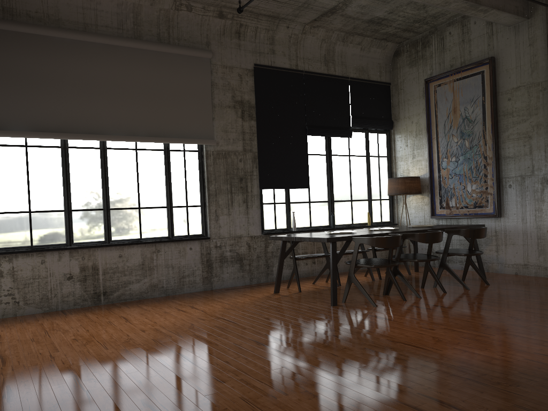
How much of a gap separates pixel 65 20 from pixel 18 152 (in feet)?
7.47

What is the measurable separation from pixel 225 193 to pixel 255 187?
2.22 feet

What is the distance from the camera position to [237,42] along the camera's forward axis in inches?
367

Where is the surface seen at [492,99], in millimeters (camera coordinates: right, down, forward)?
(4220, -2346, 9157)

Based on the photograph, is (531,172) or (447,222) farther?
(447,222)

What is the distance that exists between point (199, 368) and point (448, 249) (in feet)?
16.8

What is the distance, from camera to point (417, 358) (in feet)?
14.2

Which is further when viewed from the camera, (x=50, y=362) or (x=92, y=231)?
(x=92, y=231)

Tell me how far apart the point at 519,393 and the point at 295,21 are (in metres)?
8.25

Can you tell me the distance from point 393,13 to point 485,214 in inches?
174

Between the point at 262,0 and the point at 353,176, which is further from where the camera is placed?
the point at 353,176

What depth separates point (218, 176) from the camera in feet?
29.7

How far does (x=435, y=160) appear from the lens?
10.5 m

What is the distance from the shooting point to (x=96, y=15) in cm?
793

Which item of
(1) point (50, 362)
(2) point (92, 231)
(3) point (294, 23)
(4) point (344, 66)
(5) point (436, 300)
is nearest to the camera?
(1) point (50, 362)

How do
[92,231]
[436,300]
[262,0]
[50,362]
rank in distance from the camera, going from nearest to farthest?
[50,362]
[436,300]
[92,231]
[262,0]

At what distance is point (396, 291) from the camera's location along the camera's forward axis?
788 cm

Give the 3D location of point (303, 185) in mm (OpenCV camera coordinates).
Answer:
(634, -744, 10133)

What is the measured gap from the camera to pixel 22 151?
7.43 m

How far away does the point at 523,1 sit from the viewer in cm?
850

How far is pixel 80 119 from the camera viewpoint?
25.4 feet

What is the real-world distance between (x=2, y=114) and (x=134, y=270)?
317 centimetres

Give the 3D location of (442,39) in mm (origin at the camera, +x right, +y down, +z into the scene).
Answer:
(3633, -3905, 10206)
